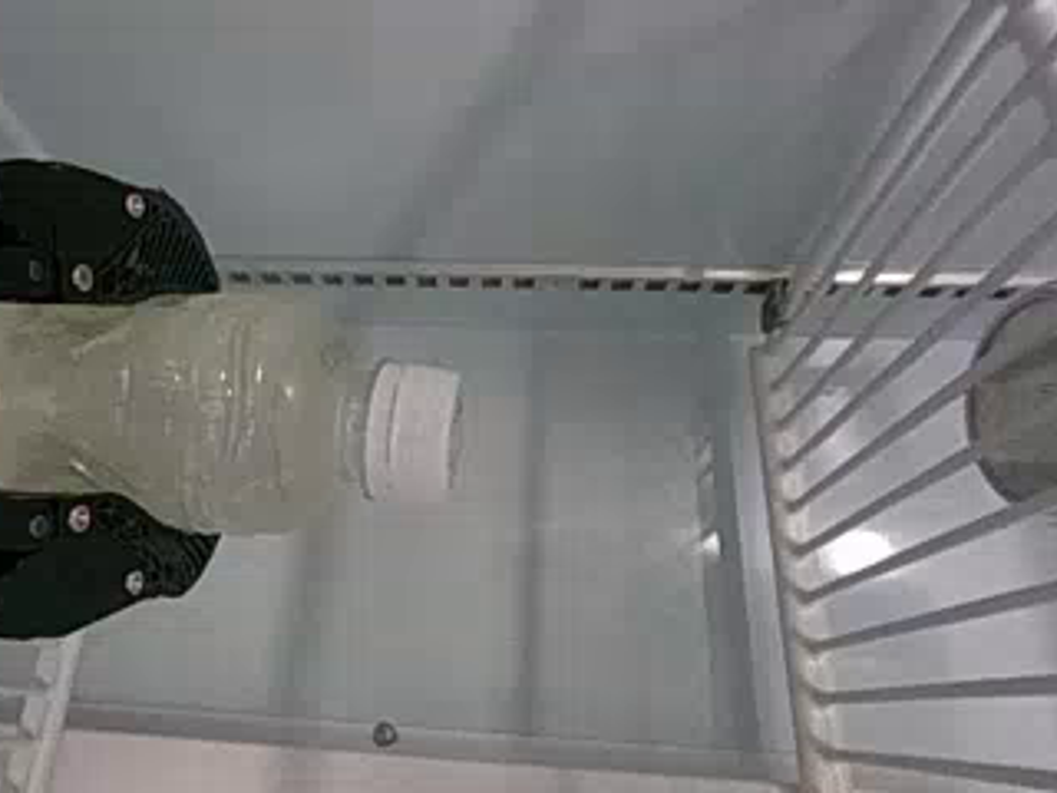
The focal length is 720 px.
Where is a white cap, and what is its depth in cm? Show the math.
Location: (414, 434)
Edges: (368, 428), (454, 436)
Size in pixels = sqrt((454 - 368)^2 + (436 - 428)^2) = 86 px
Physical size ≈ 1.7 cm
Depth = focal length * physical size / size in pixels = 720 * 1.7 / 86 = 14.2 cm
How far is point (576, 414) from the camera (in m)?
0.33
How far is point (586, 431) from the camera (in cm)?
32.7
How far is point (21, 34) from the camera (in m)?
0.21
